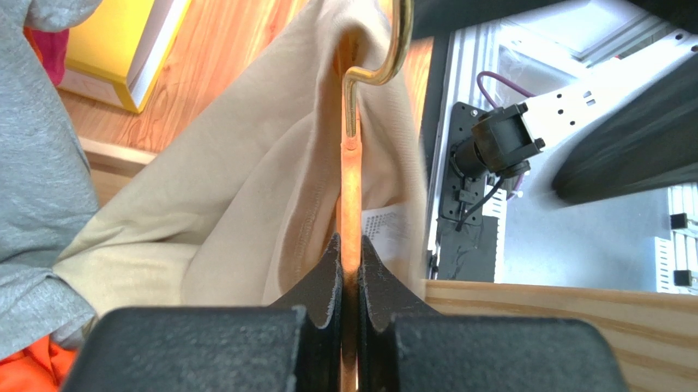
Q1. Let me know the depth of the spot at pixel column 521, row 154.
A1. The spot at pixel column 521, row 154 sits about 42.6 cm away.

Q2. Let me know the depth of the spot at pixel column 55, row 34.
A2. The spot at pixel column 55, row 34 sits about 27.2 cm away.

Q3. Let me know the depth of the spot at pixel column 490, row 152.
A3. The spot at pixel column 490, row 152 sits about 44.6 cm away.

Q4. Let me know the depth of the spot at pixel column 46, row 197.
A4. The spot at pixel column 46, row 197 sits about 29.7 cm away.

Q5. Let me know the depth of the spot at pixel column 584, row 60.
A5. The spot at pixel column 584, row 60 sits about 71.3 cm away.

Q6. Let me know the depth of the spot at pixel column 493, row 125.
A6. The spot at pixel column 493, row 125 sits about 43.6 cm away.

